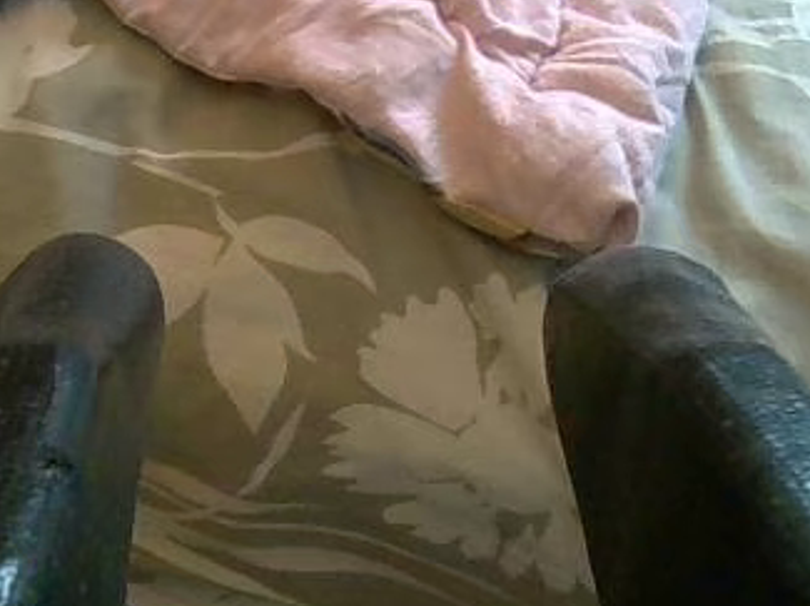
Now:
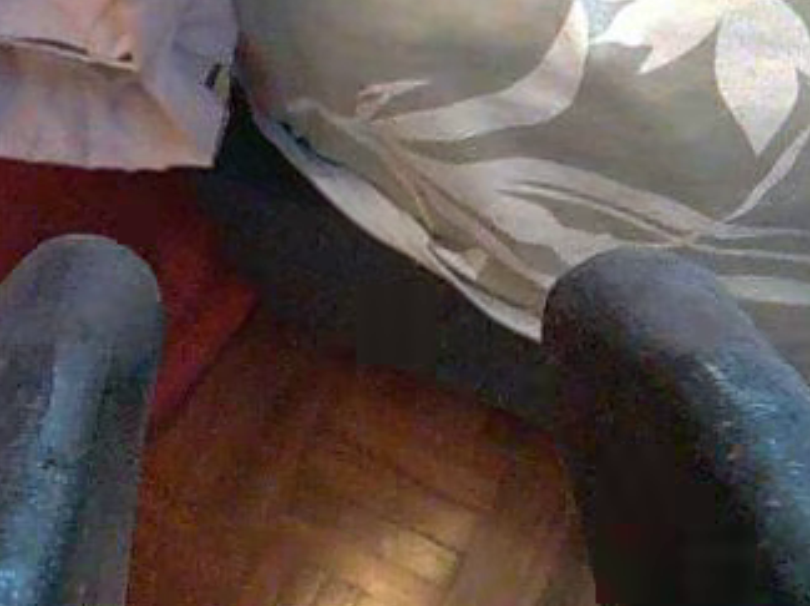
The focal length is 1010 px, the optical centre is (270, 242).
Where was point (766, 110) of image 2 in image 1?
[256, 387]
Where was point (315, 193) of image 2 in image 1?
out of view
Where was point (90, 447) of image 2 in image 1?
on the gripper
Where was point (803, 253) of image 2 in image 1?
[320, 527]
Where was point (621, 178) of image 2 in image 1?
hidden
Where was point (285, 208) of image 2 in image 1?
out of view
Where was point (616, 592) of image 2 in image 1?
on the gripper
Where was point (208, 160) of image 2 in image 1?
out of view
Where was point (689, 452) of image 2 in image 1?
on the gripper
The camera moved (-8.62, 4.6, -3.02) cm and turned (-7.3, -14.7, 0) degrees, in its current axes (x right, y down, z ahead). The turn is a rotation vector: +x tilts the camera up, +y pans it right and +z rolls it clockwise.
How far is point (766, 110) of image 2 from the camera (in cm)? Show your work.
Match in image 1: (256, 387)
Lens distortion: small
Corrected for the turn = (256, 387) rotated by (7.3, 14.7, 0) degrees = (519, 259)
Parallax in x = 519 - 766 = -247 px
Pixels from centre = 519 - 270 = 249 px
Depth = (focal length * move right - pixels from centre * move ahead) / parallax = (1010 * (-8.62) - 249 * (-3.02)) / (-247) = (-8706.2 - (-751.98)) / (-247) = -7954.22 / (-247) = 32.2 cm
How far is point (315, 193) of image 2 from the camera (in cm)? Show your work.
Match in image 1: out of view, so can't triangulate
Depth by eye: about 51.1 cm
